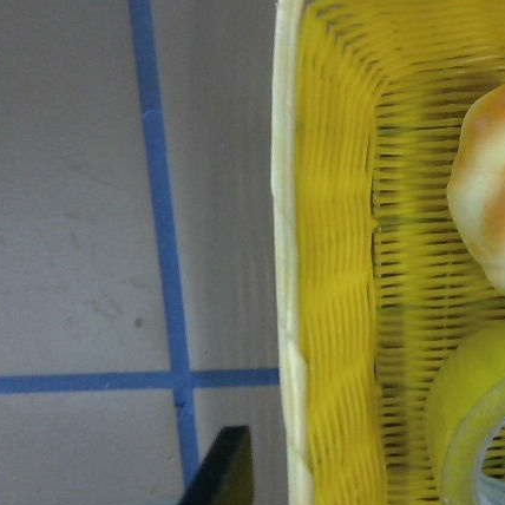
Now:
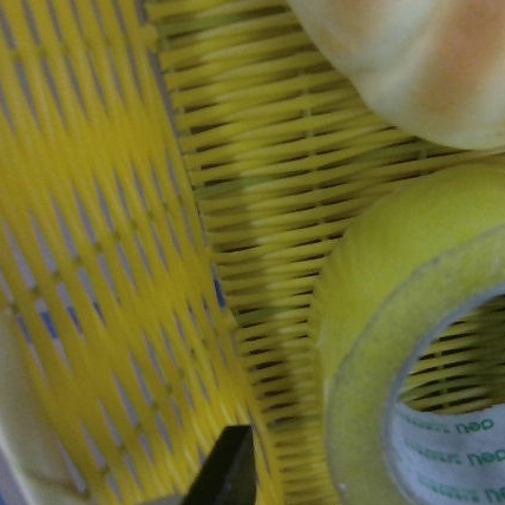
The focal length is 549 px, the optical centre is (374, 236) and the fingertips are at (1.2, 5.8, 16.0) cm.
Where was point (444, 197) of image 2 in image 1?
out of view
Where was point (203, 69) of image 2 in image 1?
[396, 244]
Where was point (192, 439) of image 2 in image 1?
[353, 463]
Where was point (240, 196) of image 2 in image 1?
[400, 316]
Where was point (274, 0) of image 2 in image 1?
[442, 215]
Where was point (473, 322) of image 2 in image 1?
out of view
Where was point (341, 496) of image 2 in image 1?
out of view
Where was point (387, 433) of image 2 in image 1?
[476, 472]
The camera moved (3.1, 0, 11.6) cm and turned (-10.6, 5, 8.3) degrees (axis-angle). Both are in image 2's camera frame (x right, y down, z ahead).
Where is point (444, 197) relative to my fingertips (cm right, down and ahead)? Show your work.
Same point in image 1: out of view, so can't triangulate
Estimated depth ≈ 14.7 cm
Right of the camera = (x - centre x) * depth / focal length = (444 - 374) * 14.7 / 549 = 1.9 cm
Down from the camera = (y - centre y) * depth / focal length = (197 - 236) * 14.7 / 549 = -1.0 cm
Offset = (right, down, depth) - fingertips = (1.9, -1.0, 14.7) - (1.2, 5.8, 16.0) = (0.7, -6.8, -1.3) cm
Between the fingers? no
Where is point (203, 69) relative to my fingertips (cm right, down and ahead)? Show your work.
Same point in image 1: (396, 244)
Lens distortion: small
Without the rotation = (396, 244) rotated by (10.6, -5, -8.3) degrees = (342, 142)
Shift in x = 342 - 203 = 139 px
Pixels from centre = 342 - 374 = -32 px
Depth = (focal length * move right - pixels from centre * move ahead) / shift = (549 * 3.1 - (-32) * 11.6) / 139 = (1701.9 - (-371.2)) / 139 = 2073.1 / 139 = 14.9 cm
Right of the camera = (x - centre x) * depth / focal length = (203 - 374) * 14.9 / 549 = -4.6 cm
Down from the camera = (y - centre y) * depth / focal length = (69 - 236) * 14.9 / 549 = -4.5 cm
Offset = (right, down, depth) - fingertips = (-4.6, -4.5, 14.9) - (1.2, 5.8, 16.0) = (-5.8, -10.3, -1.1) cm
Between the fingers? no
